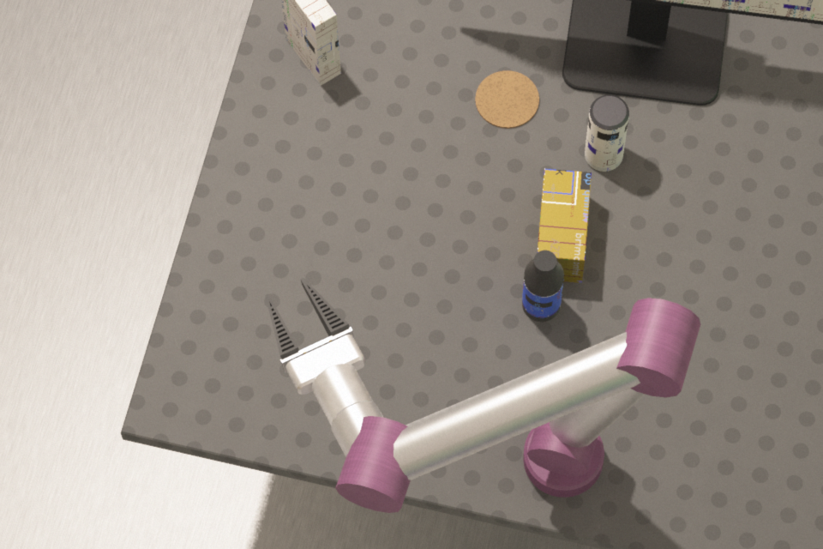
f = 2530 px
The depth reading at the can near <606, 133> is 3.38 metres.
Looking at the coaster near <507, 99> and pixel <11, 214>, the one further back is pixel <11, 214>.
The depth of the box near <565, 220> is 3.38 metres.
